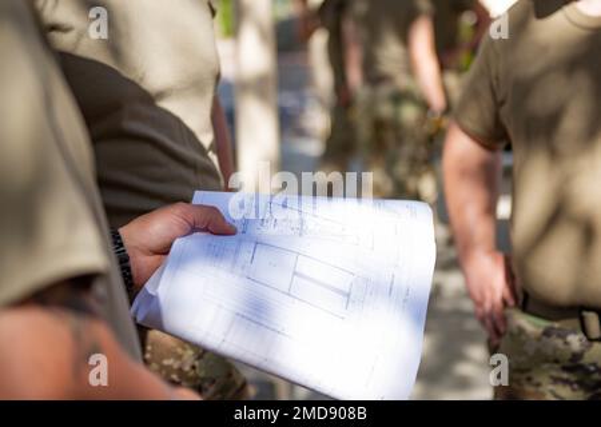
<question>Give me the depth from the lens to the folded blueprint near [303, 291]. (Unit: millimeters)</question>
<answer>About 1577mm.</answer>
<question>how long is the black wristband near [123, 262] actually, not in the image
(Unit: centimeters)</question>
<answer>About 8.4cm.</answer>
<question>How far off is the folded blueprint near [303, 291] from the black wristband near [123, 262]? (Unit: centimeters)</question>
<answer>About 25.3cm.</answer>
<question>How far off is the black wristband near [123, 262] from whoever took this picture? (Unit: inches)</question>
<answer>About 67.0in.</answer>
